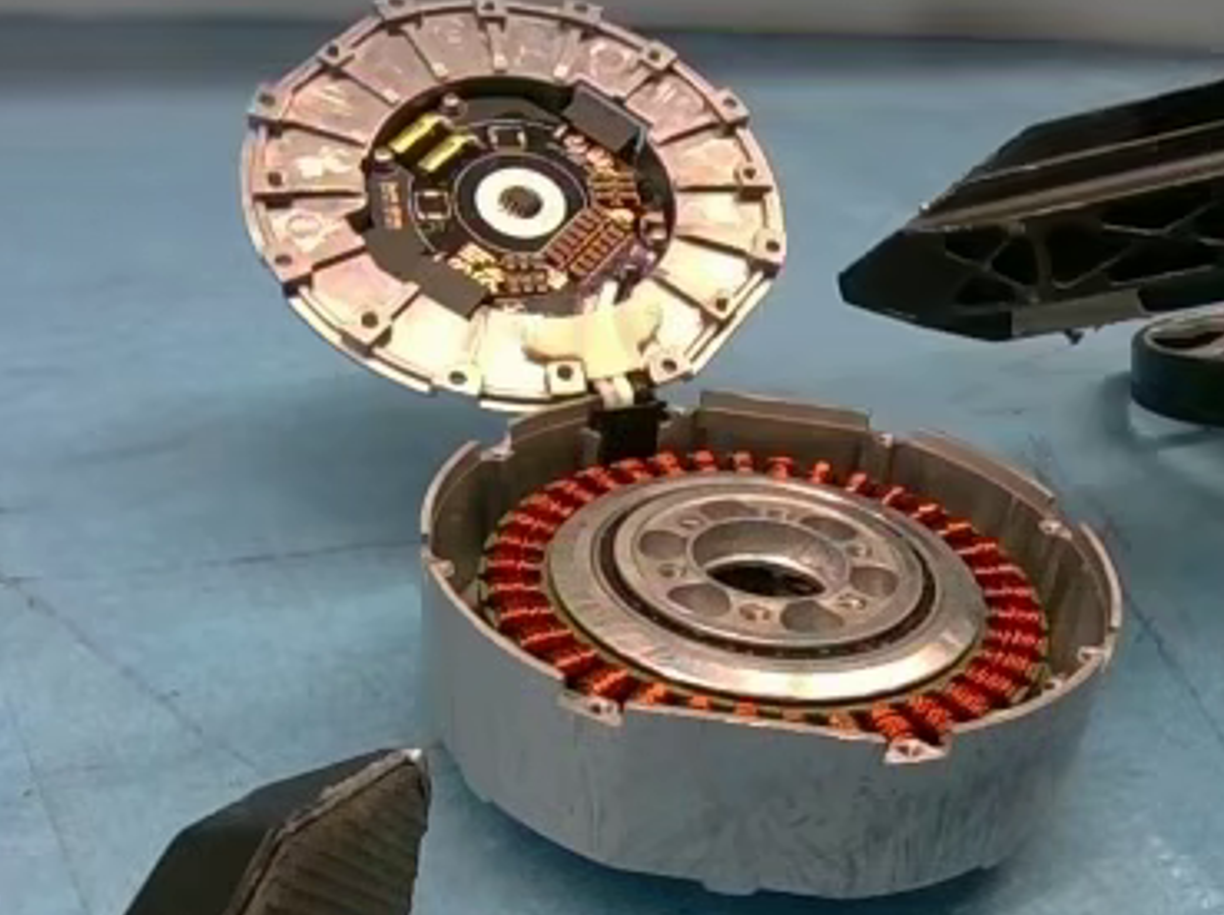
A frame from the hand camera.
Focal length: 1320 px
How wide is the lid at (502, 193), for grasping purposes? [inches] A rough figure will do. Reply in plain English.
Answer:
In reality, the lid at (502, 193) is 3 in wide.
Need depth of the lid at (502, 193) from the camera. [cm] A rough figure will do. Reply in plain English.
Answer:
The distance from the camera to the lid at (502, 193) is 22 cm.
